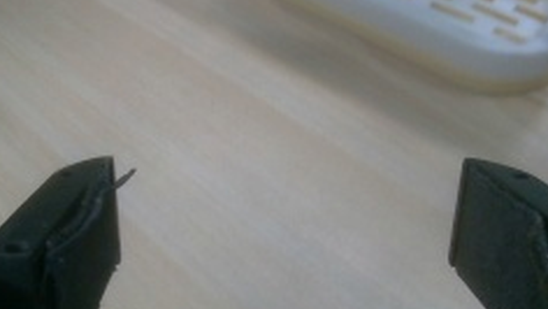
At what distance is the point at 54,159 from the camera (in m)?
0.230

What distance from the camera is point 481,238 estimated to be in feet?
0.302

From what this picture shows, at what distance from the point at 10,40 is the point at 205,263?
18.8 centimetres

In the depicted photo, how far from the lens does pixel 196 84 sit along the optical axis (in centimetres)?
24.8

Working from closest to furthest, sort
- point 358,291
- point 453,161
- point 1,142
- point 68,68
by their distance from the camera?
point 358,291 → point 453,161 → point 1,142 → point 68,68

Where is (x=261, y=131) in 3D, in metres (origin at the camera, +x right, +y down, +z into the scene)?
(-0.006, -0.010, 0.229)

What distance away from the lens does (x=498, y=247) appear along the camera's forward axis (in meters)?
0.088

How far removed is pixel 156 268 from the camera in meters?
0.195

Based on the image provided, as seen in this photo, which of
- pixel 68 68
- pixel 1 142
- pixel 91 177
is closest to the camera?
pixel 91 177

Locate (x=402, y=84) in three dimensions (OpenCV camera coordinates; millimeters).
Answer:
(59, -32, 236)

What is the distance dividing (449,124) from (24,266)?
0.194m

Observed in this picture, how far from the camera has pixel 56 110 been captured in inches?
9.74

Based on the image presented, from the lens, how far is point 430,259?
189 mm

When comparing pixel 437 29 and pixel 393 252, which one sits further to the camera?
pixel 437 29

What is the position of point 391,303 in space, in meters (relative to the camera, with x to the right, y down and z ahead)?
(0.041, 0.053, 0.182)

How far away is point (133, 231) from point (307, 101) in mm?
98

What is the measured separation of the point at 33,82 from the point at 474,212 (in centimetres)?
24.0

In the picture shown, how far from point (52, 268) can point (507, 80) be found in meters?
0.202

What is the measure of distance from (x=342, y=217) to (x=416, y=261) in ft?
0.104

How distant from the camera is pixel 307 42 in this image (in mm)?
257

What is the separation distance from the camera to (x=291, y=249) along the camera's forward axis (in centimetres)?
19.6

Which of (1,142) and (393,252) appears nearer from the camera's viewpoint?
(393,252)

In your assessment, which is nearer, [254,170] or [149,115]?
[254,170]
